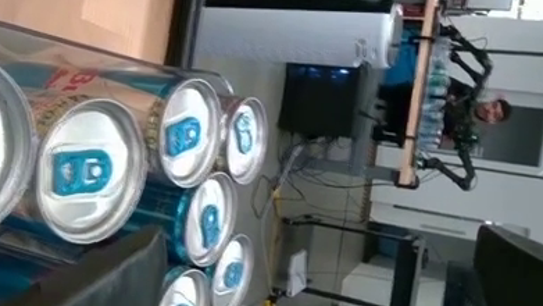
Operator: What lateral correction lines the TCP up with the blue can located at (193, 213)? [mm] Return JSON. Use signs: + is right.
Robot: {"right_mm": -56}
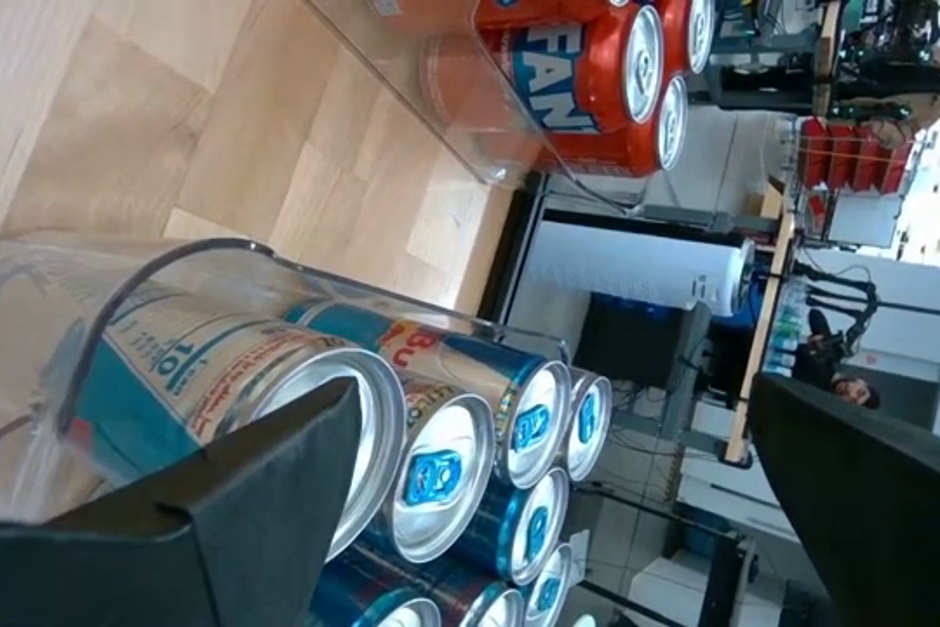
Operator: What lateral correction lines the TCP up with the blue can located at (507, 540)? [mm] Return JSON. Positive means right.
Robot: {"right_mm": -7}
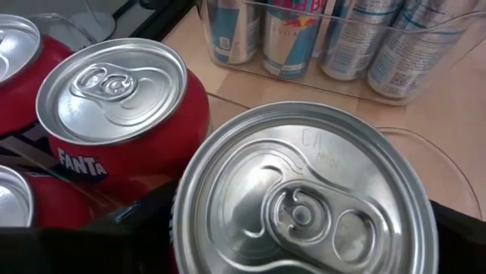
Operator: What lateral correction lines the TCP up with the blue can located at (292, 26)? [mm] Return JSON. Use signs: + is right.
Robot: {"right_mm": 31}
